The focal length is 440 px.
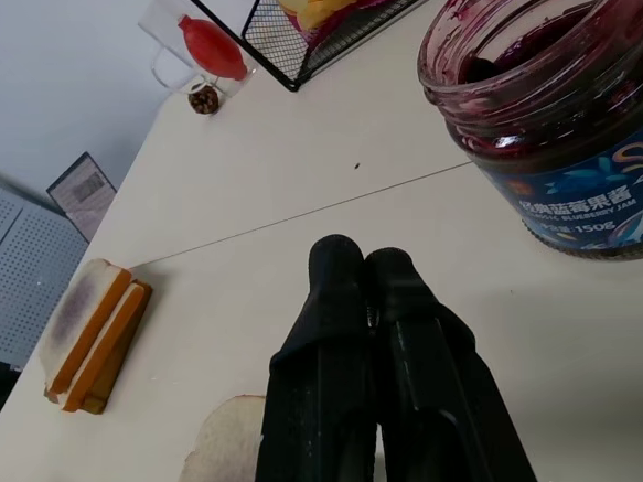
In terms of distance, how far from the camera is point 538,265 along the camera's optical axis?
155mm

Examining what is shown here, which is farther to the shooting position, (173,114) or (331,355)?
(173,114)

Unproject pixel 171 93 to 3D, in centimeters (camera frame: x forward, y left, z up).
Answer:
(79.6, 27.5, 27.1)

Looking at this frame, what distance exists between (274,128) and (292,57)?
0.239 ft

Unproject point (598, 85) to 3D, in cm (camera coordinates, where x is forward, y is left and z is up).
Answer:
(9.4, -5.9, 3.3)

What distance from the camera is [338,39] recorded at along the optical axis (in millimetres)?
369

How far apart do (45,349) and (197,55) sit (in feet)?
1.120

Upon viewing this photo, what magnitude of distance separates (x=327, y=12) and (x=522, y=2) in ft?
0.852

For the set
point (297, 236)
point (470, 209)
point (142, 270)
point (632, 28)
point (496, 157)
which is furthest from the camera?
point (142, 270)

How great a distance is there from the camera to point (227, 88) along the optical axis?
530 millimetres

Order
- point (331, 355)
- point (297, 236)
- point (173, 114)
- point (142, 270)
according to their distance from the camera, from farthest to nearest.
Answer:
1. point (173, 114)
2. point (142, 270)
3. point (297, 236)
4. point (331, 355)

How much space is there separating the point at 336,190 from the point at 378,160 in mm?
32

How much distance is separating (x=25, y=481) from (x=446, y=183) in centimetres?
44.6

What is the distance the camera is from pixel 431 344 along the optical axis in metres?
0.065

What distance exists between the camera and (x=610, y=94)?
0.311 feet

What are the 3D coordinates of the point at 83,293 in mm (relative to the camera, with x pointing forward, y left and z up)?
(397, 218, -49)

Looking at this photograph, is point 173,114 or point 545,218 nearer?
point 545,218

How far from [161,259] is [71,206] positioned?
2.854 ft

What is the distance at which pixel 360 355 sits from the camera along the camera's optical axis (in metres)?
0.063

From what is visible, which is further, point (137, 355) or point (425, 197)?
point (137, 355)

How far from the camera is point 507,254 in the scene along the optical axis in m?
0.165

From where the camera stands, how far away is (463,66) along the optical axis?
0.117 metres

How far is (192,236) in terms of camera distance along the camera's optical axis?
0.395 meters
